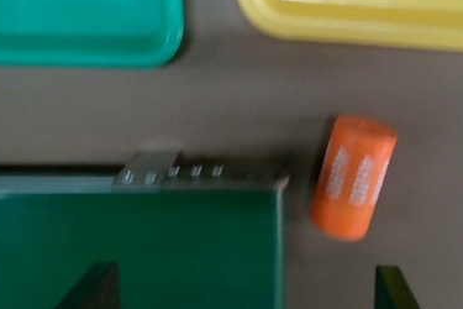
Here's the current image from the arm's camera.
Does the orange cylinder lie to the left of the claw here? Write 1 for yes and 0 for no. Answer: 0
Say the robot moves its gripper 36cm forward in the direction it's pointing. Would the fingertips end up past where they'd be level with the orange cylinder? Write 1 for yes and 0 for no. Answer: 1
